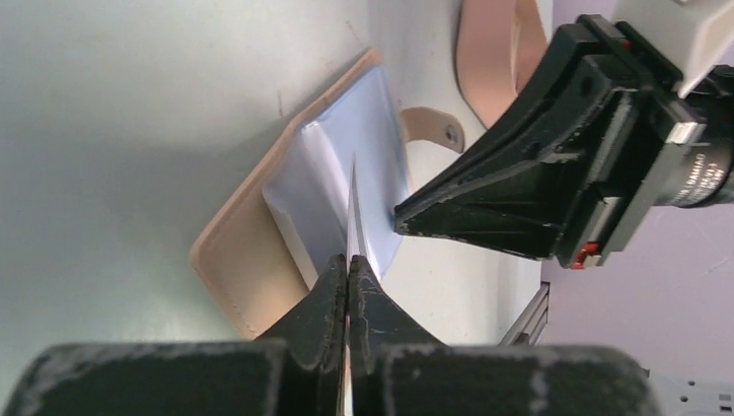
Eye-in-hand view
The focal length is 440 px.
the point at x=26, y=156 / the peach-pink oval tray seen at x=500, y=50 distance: 28.6 centimeters.
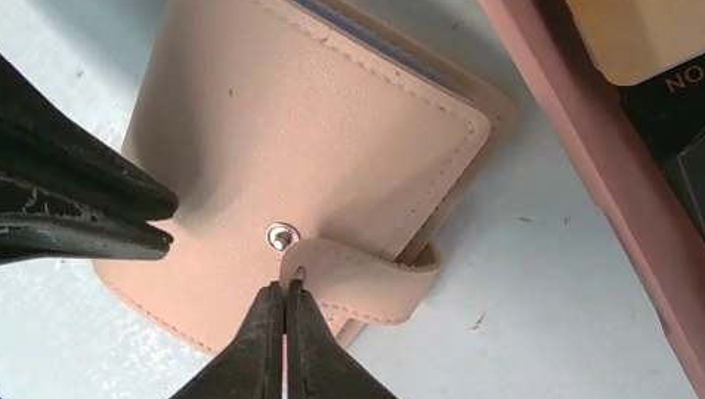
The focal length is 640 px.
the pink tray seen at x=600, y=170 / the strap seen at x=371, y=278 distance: 6.4 centimeters.
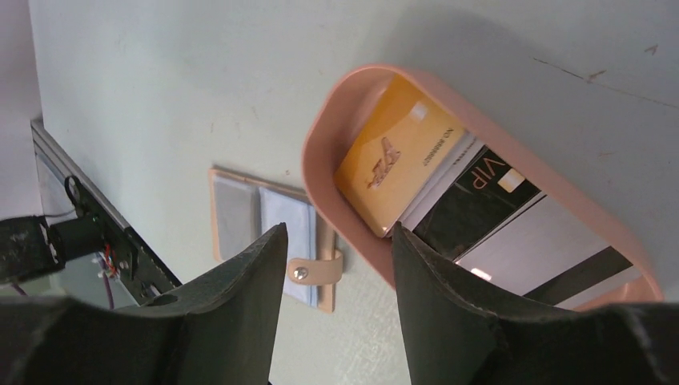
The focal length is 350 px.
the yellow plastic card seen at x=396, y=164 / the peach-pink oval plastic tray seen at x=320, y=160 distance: 5.1 centimeters.
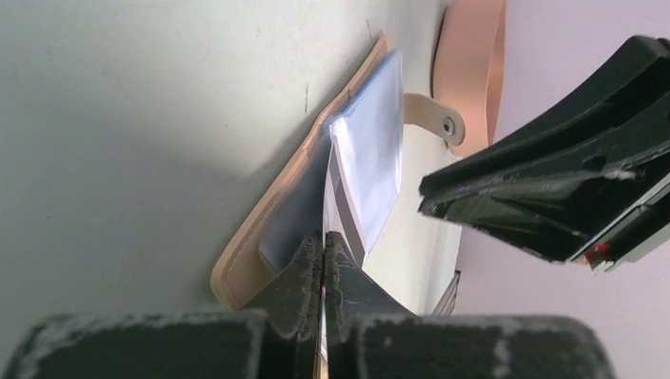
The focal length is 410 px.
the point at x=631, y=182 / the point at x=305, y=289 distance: 16.6 centimeters.
